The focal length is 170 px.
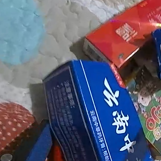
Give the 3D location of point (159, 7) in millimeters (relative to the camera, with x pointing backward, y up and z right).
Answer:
(-162, 80, 84)

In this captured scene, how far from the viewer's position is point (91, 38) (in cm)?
14.4

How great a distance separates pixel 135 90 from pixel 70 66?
76 millimetres

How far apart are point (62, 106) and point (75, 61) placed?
0.029 metres

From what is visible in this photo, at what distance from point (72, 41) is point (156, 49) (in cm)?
8.0

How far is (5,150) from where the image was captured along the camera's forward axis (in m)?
0.113

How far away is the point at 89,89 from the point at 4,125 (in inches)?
2.84

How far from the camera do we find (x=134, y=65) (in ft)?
0.526

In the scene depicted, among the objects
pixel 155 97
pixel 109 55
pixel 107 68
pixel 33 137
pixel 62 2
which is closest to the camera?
pixel 33 137

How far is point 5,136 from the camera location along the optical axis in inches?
4.58

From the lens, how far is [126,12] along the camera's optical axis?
15.7 centimetres

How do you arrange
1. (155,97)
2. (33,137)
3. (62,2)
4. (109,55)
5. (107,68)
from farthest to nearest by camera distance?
(62,2), (155,97), (109,55), (107,68), (33,137)

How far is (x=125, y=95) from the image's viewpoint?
4.59 inches

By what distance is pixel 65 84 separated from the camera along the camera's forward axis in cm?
10.5

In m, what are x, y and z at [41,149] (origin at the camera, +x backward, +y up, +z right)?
(-0.095, -0.041, -0.024)

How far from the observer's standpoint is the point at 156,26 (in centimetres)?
15.2

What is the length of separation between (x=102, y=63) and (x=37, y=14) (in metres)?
0.095

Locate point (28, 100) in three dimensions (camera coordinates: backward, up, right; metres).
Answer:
(-0.132, -0.015, -0.041)

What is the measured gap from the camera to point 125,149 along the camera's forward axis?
0.101 meters

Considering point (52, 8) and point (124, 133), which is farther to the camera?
point (52, 8)

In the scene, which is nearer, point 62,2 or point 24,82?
point 24,82

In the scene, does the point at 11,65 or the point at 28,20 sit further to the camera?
the point at 28,20

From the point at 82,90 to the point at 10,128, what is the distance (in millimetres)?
66
